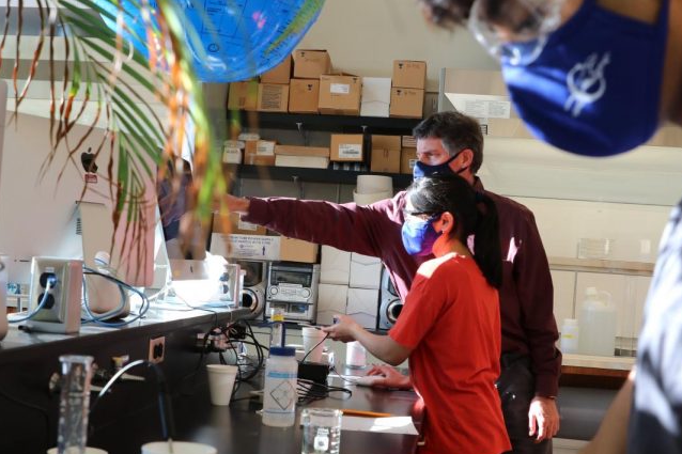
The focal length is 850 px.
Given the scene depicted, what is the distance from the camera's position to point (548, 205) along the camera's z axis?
5.48 metres

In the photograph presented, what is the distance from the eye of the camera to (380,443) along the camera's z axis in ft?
6.39

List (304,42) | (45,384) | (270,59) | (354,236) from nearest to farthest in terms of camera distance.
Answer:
(45,384) < (270,59) < (354,236) < (304,42)

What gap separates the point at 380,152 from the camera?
19.9 feet

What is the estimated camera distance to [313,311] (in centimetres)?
566

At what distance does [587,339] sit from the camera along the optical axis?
4.89 m

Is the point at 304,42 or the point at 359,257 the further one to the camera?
the point at 304,42

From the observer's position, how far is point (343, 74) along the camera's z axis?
628 cm

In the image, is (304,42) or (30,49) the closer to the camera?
(30,49)

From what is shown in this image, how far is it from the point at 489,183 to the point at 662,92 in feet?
15.7

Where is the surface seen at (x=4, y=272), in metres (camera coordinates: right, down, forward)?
(-0.78, 0.11, 1.96)

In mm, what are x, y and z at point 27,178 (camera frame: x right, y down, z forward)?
(-768, -117, 2080)

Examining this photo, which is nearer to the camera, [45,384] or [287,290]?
[45,384]

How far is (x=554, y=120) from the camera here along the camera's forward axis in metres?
0.85

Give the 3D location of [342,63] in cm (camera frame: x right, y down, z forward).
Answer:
(1, -126, 659)

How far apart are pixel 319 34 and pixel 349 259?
2037mm

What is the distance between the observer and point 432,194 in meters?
2.57

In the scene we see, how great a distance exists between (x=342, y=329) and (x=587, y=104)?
1.94 m

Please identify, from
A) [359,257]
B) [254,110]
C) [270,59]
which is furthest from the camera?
[359,257]

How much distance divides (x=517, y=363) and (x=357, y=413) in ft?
2.95

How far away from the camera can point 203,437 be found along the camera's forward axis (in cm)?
186

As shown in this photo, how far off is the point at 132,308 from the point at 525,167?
11.0 ft

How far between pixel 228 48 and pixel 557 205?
394 centimetres
